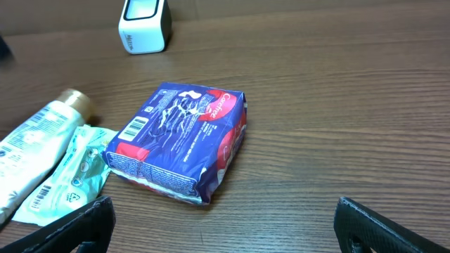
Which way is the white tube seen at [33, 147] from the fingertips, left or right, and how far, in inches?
left 9.4
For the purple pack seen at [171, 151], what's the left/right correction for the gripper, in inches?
left 2.0
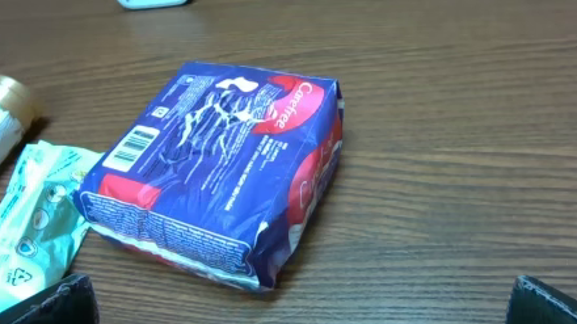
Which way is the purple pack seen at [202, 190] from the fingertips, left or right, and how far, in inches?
left 1.9
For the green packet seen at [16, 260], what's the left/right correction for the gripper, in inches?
left 6.1
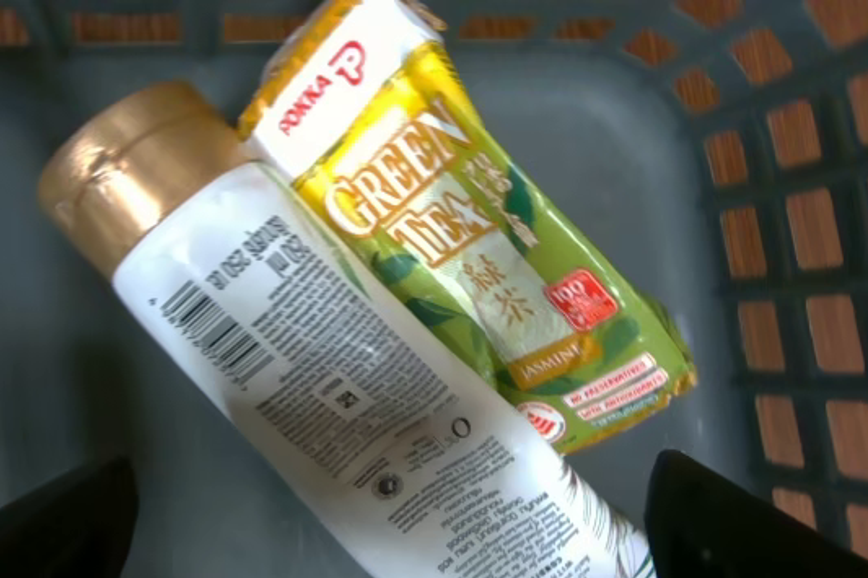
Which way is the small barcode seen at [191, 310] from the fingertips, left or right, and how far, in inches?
left 1.6
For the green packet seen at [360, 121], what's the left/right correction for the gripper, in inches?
left 0.2
